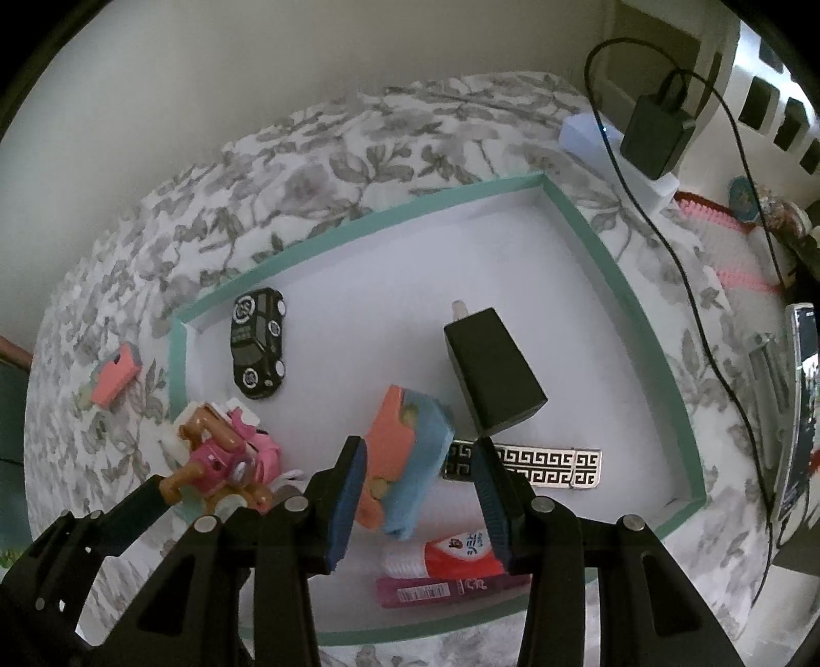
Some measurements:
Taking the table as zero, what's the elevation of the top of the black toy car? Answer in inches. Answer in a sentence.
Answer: Measured up from the table, the highest point of the black toy car is at 1.2 inches.
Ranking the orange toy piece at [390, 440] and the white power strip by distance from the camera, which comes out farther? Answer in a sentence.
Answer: Between the white power strip and the orange toy piece at [390, 440], the one that lies farther from the camera is the white power strip.
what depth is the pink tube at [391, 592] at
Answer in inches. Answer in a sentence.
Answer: The scene depth at the pink tube at [391, 592] is 5.3 inches.
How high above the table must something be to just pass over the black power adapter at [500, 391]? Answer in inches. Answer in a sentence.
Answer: Measured up from the table, the highest point of the black power adapter at [500, 391] is at 1.7 inches.
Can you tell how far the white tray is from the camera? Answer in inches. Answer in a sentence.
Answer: The estimated depth of the white tray from the camera is 7.7 inches.
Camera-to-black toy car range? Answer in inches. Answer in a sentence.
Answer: In this image, the depth of the black toy car is roughly 6.7 inches.
